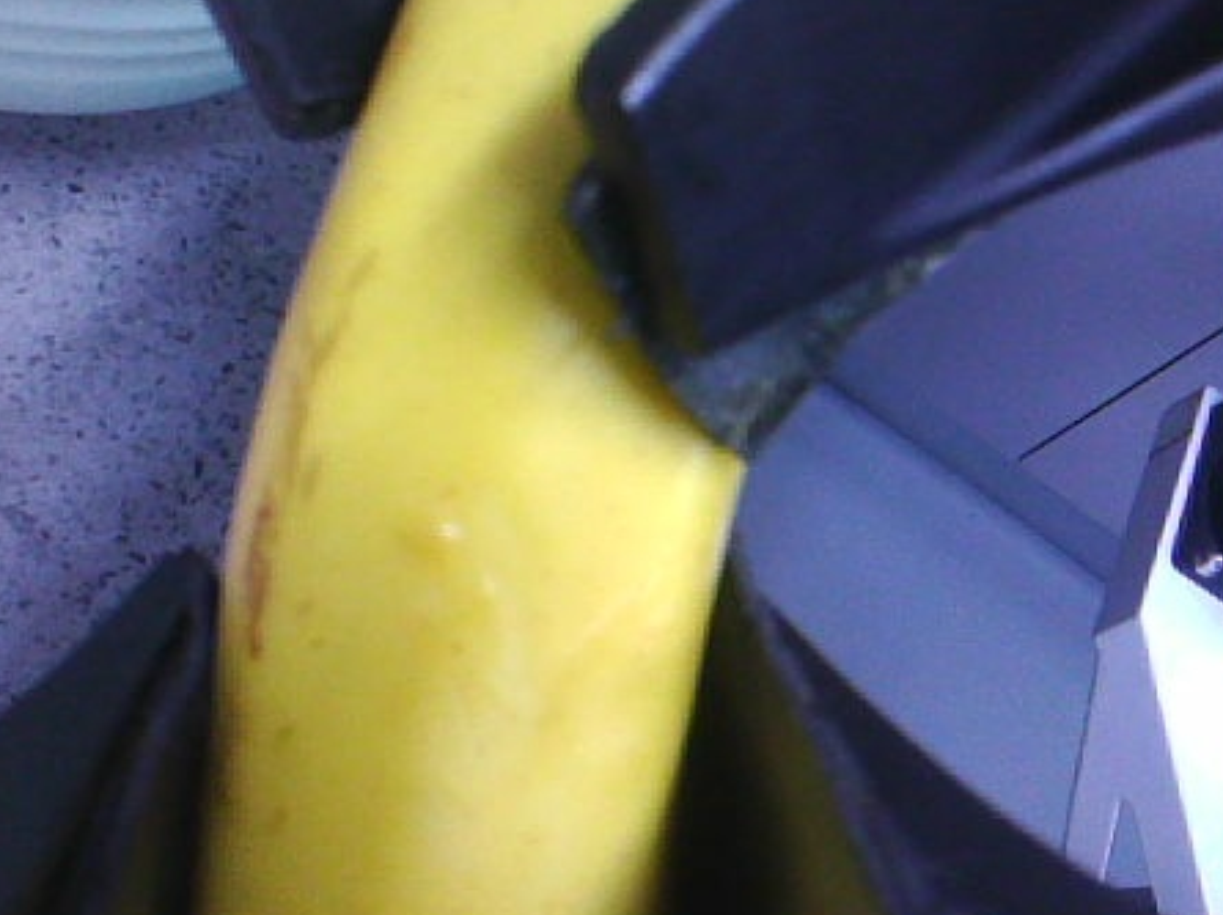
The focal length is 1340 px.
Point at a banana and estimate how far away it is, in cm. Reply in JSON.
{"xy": [482, 526], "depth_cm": 9.2}
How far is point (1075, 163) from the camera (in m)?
0.087
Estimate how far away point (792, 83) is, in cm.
7.7
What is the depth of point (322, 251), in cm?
10.2
